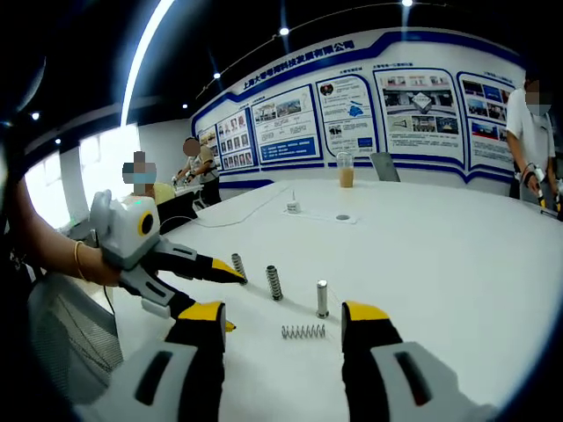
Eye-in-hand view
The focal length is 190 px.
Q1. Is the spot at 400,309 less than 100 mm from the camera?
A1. Nope

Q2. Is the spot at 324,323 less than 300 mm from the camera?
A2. Yep

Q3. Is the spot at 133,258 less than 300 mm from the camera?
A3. Yep

